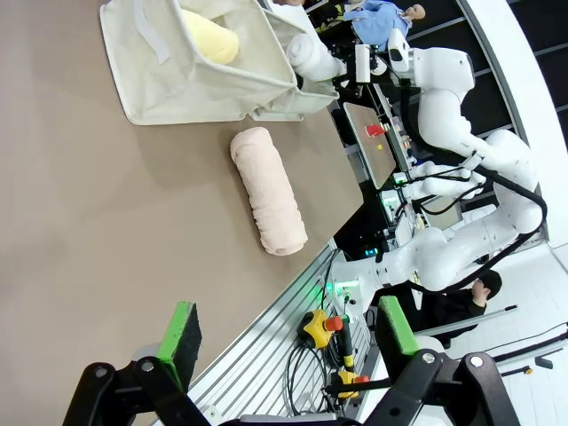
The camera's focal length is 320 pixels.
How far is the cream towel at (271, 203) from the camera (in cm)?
52.4
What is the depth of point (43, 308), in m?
0.223
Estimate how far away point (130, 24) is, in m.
0.333
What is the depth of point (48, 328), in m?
0.220
